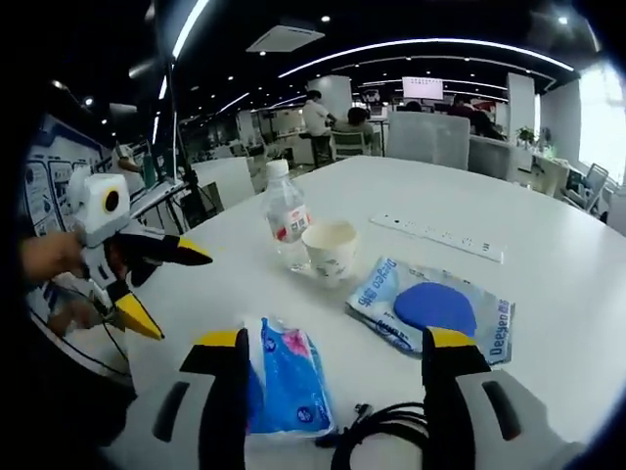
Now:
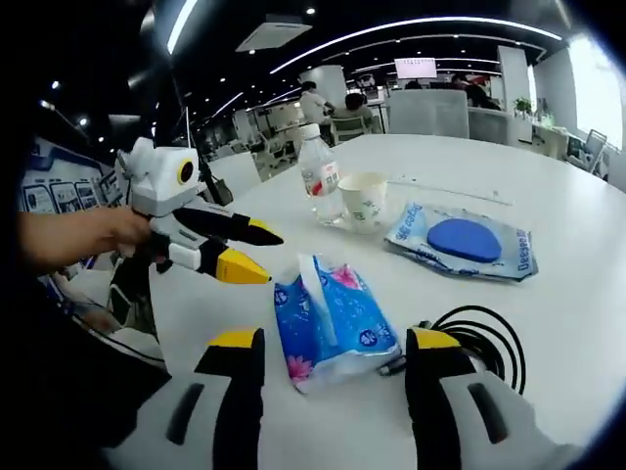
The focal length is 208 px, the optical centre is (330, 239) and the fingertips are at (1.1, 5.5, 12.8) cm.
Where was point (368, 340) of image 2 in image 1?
[304, 417]
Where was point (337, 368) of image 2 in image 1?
[270, 440]
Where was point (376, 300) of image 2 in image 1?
[323, 371]
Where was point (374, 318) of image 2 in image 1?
[314, 395]
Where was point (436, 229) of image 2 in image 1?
[407, 296]
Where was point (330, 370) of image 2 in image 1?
[263, 439]
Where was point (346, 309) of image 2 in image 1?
[287, 381]
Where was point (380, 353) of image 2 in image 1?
[311, 435]
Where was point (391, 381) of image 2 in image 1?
[326, 453]
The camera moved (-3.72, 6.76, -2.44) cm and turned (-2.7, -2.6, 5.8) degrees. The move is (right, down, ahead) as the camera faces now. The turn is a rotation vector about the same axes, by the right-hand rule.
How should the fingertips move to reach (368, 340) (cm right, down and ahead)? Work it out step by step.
Match in image 1: (304, 417)
Lens distortion: too large to triangulate
Estimated depth ≈ 16.7 cm
Right of the camera ≈ 3.4 cm
Down from the camera ≈ 9.0 cm
Offset = (right, down, depth) − fingertips = (3.4, 9.0, 16.7) − (1.1, 5.5, 12.8) = (2.3, 3.5, 3.9) cm
Is that point where the fingertips would close? no
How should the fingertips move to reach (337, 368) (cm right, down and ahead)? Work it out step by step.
Match in image 1: (270, 440)
Lens distortion: too large to triangulate
Estimated depth ≈ 14.8 cm
Right of the camera ≈ 0.6 cm
Down from the camera ≈ 10.7 cm
Offset = (right, down, depth) − fingertips = (0.6, 10.7, 14.8) − (1.1, 5.5, 12.8) = (-0.5, 5.2, 2.0) cm
Is that point where the fingertips would close? no
